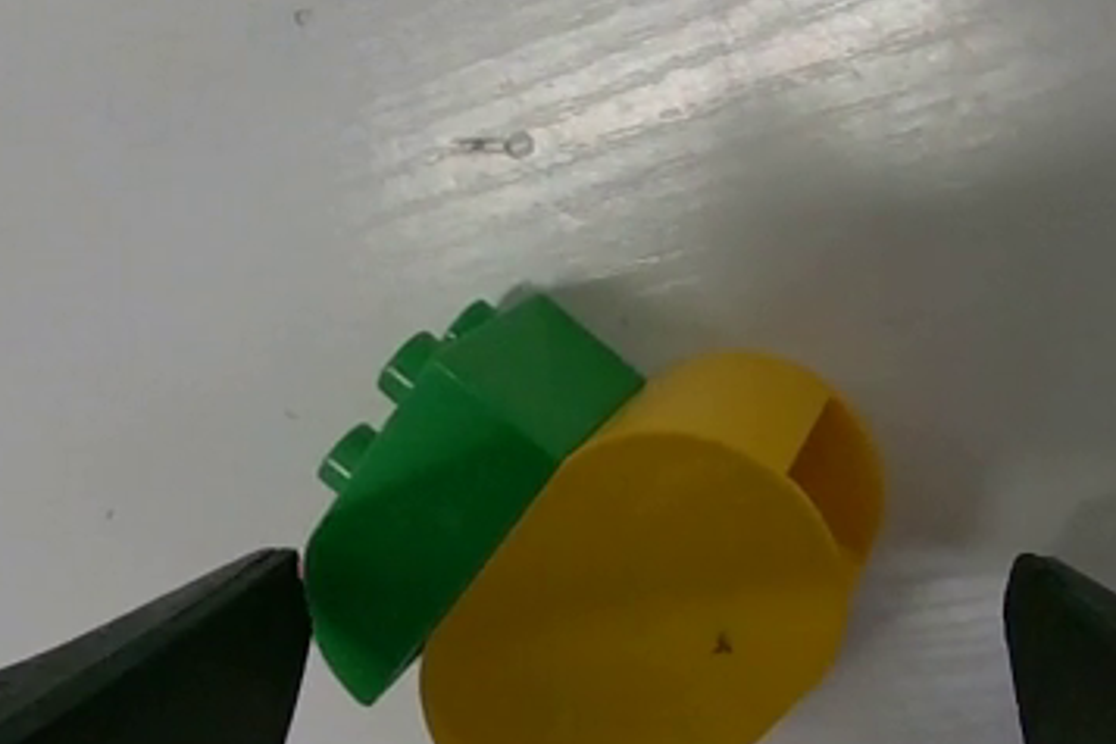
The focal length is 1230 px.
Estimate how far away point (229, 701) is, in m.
0.127
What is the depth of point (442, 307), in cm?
17.1
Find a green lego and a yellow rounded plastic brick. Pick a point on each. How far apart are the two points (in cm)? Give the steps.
Green lego: pixel (495, 395), depth: about 14.0 cm
Yellow rounded plastic brick: pixel (661, 604), depth: about 14.0 cm
Difference across the image: about 3.0 cm
Depth difference = 14.0 - 14.0 = 0.0 cm
Total distance = sqrt(difference across the image^2 + depth difference^2) = sqrt(3.0^2 + 0.0^2) = 3.0 cm
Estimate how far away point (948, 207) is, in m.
0.148
